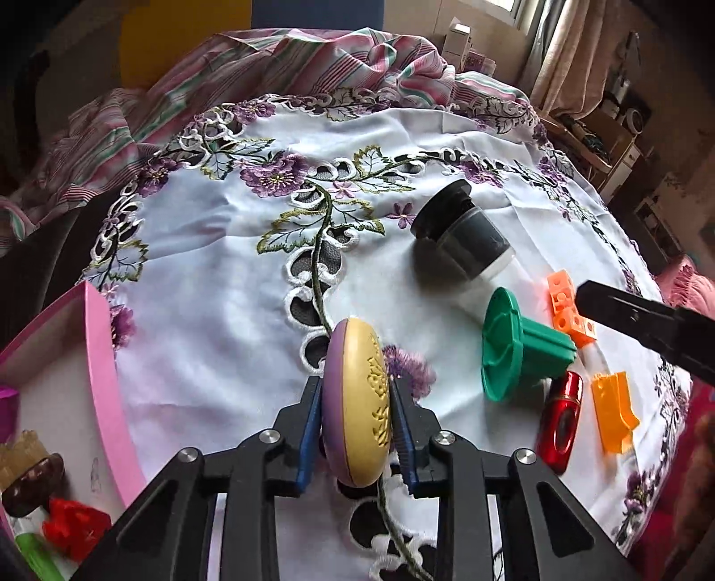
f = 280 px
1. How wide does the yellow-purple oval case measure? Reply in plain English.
I'd say 1.0 in.
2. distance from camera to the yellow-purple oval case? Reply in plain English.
Its depth is about 3.8 in.
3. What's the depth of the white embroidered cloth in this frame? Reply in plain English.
6.4 in or so.
